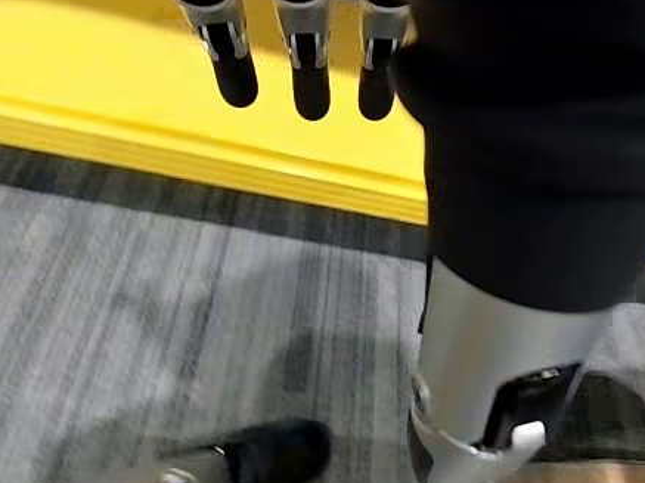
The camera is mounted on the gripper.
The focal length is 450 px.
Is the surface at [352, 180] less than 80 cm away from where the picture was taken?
yes
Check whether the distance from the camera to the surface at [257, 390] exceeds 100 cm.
no
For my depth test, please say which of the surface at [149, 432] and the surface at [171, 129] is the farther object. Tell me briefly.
the surface at [149, 432]
